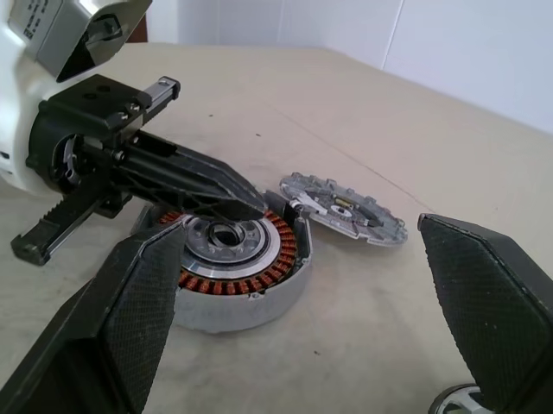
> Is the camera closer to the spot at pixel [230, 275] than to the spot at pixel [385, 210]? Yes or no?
yes
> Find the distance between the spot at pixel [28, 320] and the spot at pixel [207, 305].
approx. 7.9 cm
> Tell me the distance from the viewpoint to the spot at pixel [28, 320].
approx. 14.6 cm
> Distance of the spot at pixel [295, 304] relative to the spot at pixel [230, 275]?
approx. 4.0 cm
